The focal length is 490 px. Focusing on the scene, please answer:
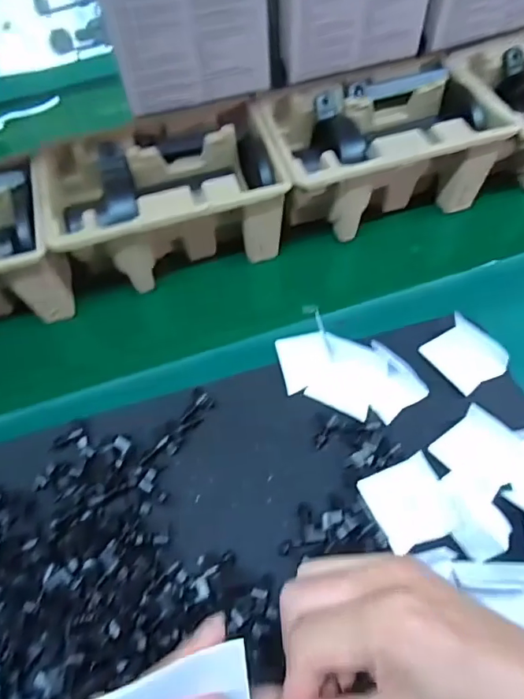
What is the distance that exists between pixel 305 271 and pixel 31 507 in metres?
0.363

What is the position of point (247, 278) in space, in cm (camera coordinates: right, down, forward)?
(-1.6, -8.1, 55.3)

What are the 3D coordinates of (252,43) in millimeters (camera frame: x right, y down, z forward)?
(-9, -297, 465)

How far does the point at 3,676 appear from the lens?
0.339 meters

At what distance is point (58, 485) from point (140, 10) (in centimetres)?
41.5

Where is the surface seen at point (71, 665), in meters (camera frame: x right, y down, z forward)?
(-0.125, 0.207, 0.325)

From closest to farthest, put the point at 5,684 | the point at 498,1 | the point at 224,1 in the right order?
the point at 5,684 → the point at 224,1 → the point at 498,1

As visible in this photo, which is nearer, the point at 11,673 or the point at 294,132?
the point at 11,673

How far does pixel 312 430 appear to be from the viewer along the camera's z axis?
0.426 m

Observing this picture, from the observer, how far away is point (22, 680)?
0.340 meters

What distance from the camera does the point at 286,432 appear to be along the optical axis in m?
0.427

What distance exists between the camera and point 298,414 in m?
0.434

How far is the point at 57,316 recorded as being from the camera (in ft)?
1.586

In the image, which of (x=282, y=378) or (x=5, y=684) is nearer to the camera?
(x=5, y=684)

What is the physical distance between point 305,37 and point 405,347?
1.062 ft

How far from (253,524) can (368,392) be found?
0.148 m

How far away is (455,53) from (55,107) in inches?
21.00

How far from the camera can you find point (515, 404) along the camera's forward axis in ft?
1.407

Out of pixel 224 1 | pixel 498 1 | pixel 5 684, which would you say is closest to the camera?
pixel 5 684

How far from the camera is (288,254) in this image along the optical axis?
0.546 meters

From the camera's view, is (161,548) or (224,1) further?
(224,1)

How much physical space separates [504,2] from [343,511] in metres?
0.532

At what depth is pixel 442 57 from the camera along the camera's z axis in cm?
51.8
